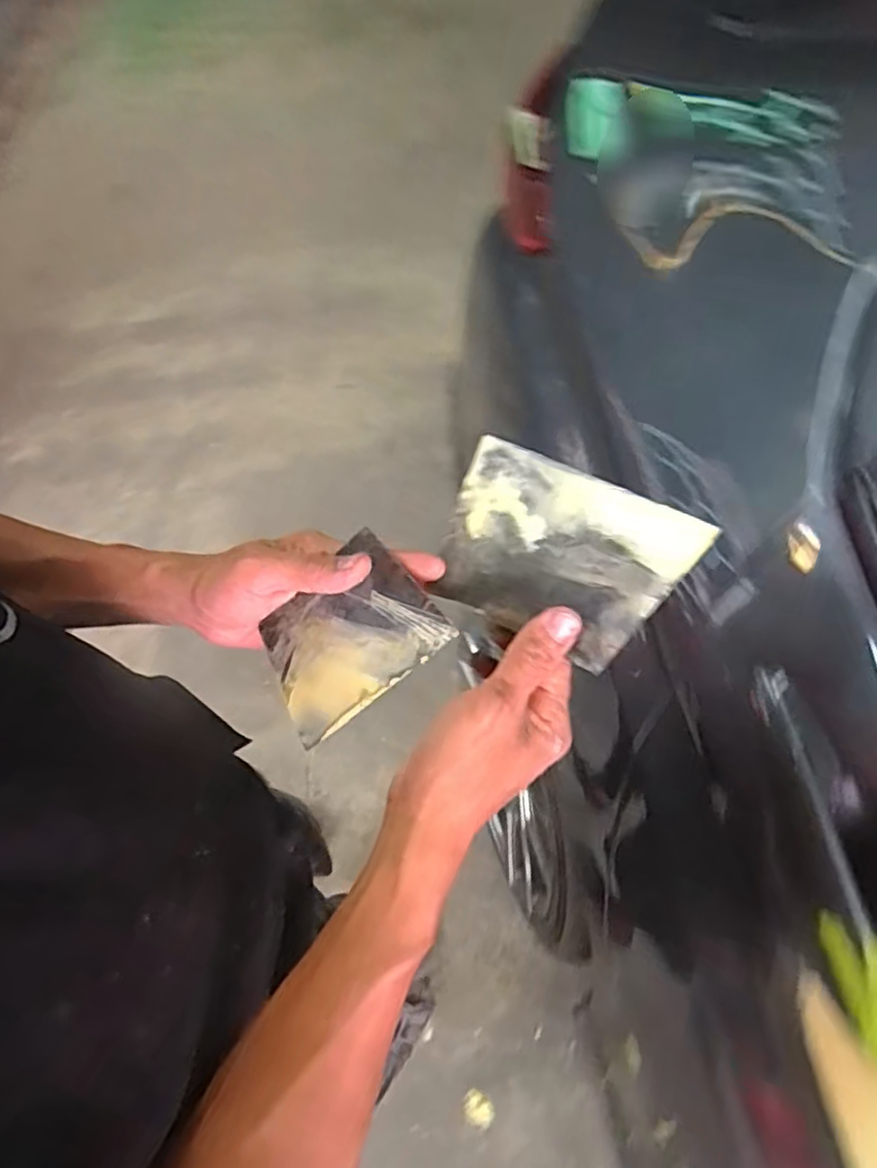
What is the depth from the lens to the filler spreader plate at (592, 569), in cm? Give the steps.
Opposite edges: (473, 455), (710, 550)
Physical span parallel to the image plane ~ 14.5 cm
Apparent span = sqrt((710 - 473)**2 + (550 - 455)**2) = 255 px
Focal length ~ 680 px
Depth = focal length * physical span / apparent span = 680 * 14.5 / 255 = 38.7 cm
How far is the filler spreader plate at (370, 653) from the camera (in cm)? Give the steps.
Opposite edges: (287, 713), (431, 598)
Physical span parallel to the image plane ~ 10.8 cm
Apparent span = sqrt((431 - 287)**2 + (713 - 598)**2) = 184 px
Depth = focal length * physical span / apparent span = 680 * 10.8 / 184 = 39.9 cm
